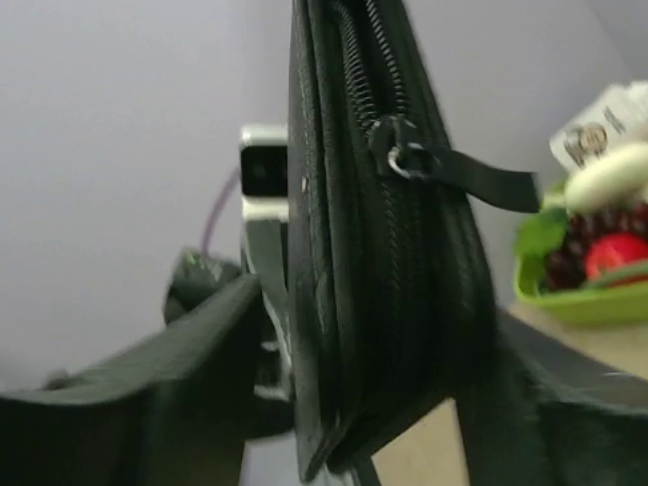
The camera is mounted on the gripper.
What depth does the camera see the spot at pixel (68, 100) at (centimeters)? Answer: About 68.0 cm
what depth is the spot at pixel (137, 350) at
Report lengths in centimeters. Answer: About 9.4 cm
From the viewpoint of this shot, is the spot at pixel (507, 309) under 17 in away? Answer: No
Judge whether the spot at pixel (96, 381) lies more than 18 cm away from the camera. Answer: No
